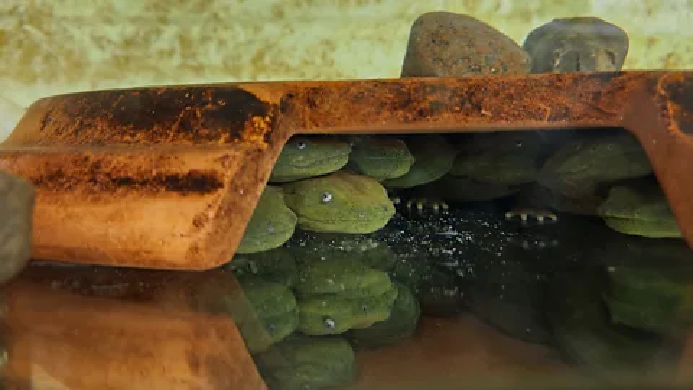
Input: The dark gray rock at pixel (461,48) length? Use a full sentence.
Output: At full length, the dark gray rock at pixel (461,48) measures close to 5.1 centimeters.
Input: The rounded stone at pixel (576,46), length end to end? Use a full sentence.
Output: The span of the rounded stone at pixel (576,46) along its longest direction is 4.6 centimeters.
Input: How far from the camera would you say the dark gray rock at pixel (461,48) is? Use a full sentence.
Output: The dark gray rock at pixel (461,48) has a depth from the camera of 36.1 centimeters.
